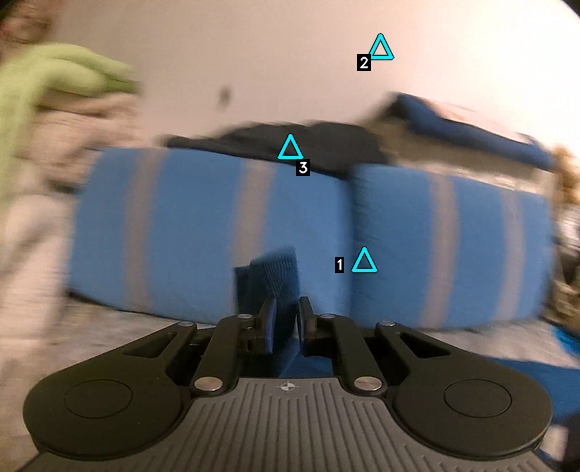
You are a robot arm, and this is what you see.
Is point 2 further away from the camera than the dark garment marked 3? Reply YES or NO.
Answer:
YES
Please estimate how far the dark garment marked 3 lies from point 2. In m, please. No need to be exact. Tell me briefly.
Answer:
0.51 meters
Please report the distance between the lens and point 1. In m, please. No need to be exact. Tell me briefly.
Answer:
Depth: 0.47 meters.
